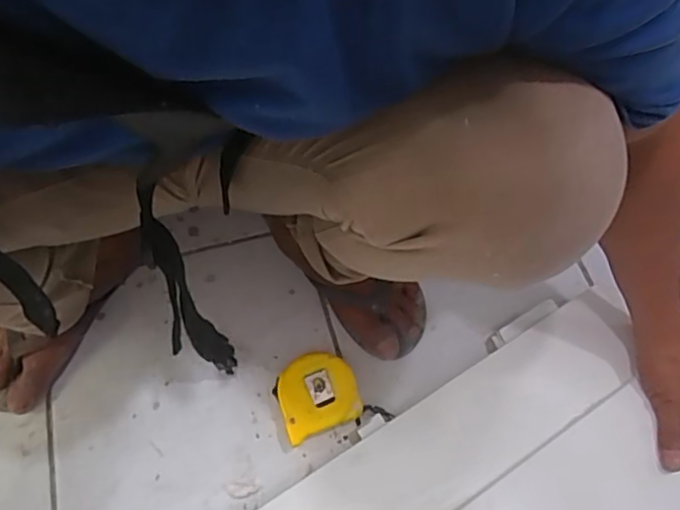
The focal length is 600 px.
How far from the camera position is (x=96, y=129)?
0.295 metres

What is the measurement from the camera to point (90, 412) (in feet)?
1.960

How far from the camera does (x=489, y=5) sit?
0.777 feet

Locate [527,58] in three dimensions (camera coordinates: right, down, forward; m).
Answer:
(0.087, -0.091, 0.277)

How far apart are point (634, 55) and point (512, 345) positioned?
36.7 centimetres

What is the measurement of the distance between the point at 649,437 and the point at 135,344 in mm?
511

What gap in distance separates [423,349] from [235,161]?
327 mm

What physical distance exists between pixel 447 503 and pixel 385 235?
0.309 metres

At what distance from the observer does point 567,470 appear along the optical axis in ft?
1.744

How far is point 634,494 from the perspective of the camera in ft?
1.710

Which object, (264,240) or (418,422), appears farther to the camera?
(264,240)

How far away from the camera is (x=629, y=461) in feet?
1.762

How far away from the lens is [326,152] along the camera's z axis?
343 millimetres

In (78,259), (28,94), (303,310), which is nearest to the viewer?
(28,94)

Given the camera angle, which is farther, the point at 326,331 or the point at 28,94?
the point at 326,331

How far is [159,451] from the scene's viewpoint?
581 millimetres

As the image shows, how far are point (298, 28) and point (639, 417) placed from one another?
50.0 cm

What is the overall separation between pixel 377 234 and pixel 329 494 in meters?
0.306

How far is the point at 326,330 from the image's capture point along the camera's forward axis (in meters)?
0.640

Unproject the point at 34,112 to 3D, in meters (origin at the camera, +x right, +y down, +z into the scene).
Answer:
(-0.117, -0.054, 0.227)

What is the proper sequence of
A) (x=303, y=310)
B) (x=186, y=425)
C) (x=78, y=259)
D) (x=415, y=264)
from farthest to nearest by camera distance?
(x=303, y=310), (x=186, y=425), (x=78, y=259), (x=415, y=264)

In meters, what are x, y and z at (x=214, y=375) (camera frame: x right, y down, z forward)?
(-0.130, 0.125, 0.617)

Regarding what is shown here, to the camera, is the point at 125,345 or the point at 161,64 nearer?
the point at 161,64
